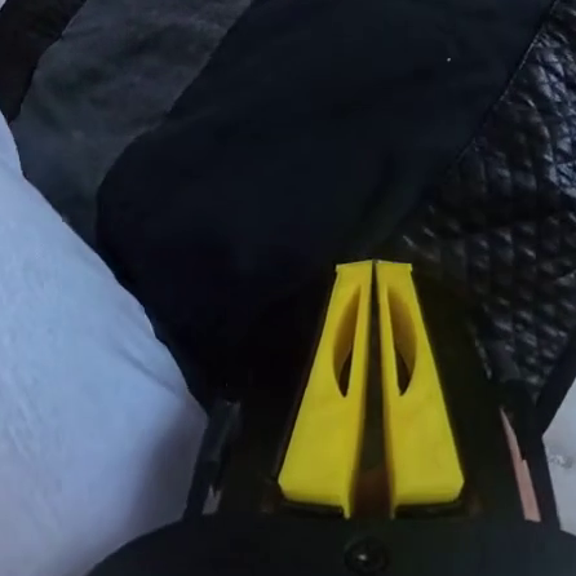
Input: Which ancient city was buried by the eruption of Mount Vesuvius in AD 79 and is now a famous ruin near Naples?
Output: Pompeii
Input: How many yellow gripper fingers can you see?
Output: There are two yellow gripper fingers.
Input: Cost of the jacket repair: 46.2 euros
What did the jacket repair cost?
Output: 46.2 euros
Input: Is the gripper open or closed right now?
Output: The gripper is closed, with its finger tips together.
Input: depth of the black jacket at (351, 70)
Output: 0.165m
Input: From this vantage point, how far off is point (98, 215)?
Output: 0.197m
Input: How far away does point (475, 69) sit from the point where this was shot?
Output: 0.148m
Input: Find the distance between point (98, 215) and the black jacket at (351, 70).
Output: 0.161m
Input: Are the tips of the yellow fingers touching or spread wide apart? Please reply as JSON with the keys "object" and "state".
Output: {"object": "yellow finger tips", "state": "touching"}
